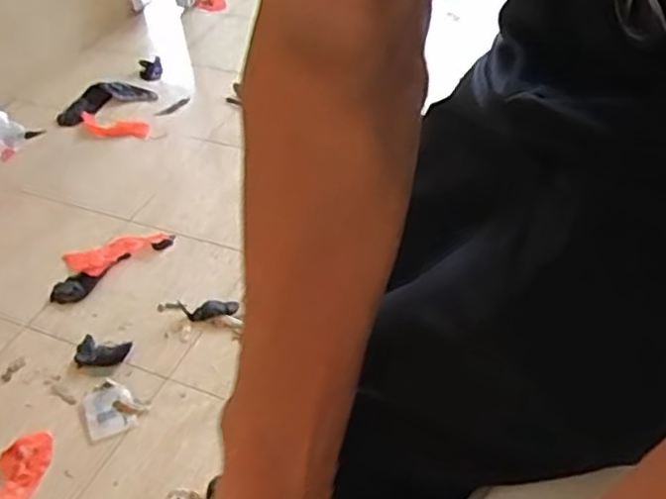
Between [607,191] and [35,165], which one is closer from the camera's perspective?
[607,191]

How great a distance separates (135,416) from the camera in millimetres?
1010

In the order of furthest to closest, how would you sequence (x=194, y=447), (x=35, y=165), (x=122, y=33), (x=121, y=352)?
1. (x=122, y=33)
2. (x=35, y=165)
3. (x=121, y=352)
4. (x=194, y=447)

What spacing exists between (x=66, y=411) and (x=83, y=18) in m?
1.293

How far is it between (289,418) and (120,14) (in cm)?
198.2

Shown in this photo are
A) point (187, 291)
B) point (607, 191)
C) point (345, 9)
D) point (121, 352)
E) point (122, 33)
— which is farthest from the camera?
point (122, 33)

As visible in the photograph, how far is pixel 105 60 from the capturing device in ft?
6.159

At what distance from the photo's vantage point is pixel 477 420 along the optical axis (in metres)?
0.365

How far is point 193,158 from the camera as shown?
4.970ft

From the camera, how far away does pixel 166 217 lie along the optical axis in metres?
1.374

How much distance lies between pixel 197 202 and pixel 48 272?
1.055ft

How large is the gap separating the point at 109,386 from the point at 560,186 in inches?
34.06

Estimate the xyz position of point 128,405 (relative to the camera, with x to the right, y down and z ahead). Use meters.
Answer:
(-0.309, 0.236, 1.023)

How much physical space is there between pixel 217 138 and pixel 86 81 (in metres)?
0.450

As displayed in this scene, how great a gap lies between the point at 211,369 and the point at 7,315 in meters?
0.385

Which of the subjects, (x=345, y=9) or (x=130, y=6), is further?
(x=130, y=6)

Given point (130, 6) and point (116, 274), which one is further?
point (130, 6)

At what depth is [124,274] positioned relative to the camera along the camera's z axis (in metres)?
1.237

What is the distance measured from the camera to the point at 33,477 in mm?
928

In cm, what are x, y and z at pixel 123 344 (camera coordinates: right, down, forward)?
(-34.3, 15.5, 110.7)

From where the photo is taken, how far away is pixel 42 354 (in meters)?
1.095

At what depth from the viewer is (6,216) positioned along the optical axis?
1.361 metres

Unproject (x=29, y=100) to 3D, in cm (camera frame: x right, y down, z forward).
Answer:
(-75.7, -37.2, 168.7)
